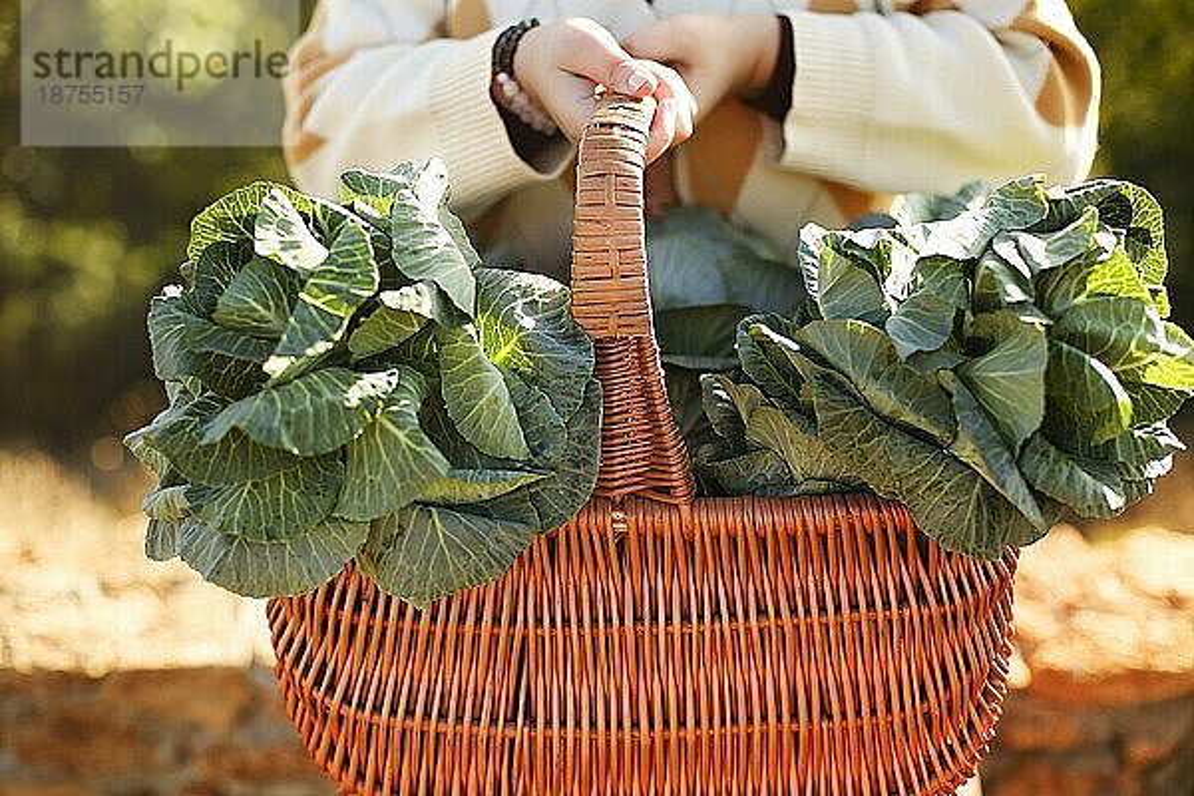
1. Could you tell me the width of the braided handle wrapping? Report lengths in metres.
0.04
2. Which one is more distant from the lens: the braided handle wrapping or the dark wristband seen at (510, 120)?
dark wristband
3. Report the depth value at the sweater cuff seen at (480, 130). Report lengths in metres.
1.42
4. Is the sweater cuff seen at (480, 130) more than 0.067 meters wide, edge to edge? (yes/no)
Yes
5. What is the true length of the dark wristband seen at (510, 120), not its size in pixels? Report lengths in metres.
0.08
